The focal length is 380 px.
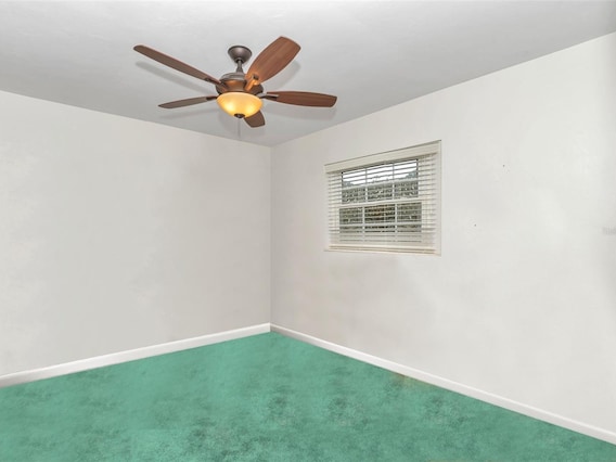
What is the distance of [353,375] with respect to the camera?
129 inches

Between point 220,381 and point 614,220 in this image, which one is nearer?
point 614,220

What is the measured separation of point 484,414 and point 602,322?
0.94 metres

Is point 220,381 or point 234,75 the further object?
point 220,381

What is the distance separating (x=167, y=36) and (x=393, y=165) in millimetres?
2176

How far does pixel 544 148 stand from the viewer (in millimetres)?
2545

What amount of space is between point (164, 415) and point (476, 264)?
2.46m

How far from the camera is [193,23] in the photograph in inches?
80.1

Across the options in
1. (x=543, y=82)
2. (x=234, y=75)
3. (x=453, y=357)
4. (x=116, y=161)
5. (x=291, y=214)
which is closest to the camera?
(x=234, y=75)

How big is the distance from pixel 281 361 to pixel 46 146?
9.32 ft

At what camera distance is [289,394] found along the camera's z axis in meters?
2.88

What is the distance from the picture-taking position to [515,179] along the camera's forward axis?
2.68m

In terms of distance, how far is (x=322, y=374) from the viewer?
10.8ft

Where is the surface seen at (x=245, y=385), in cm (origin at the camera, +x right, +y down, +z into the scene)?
(-50, 124, 303)

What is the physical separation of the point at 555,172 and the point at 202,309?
3.47m

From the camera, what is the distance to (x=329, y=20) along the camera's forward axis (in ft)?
6.71

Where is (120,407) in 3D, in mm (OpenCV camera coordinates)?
(-1318, 1240, 2619)

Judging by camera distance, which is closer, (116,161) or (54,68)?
(54,68)

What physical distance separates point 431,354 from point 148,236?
2.86 metres

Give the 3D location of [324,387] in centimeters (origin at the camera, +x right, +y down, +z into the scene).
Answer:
(13, 125, 303)

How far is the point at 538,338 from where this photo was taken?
8.40 feet

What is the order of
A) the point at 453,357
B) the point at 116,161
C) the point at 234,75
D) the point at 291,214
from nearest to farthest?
the point at 234,75 < the point at 453,357 < the point at 116,161 < the point at 291,214

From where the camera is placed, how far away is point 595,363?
2.34 meters
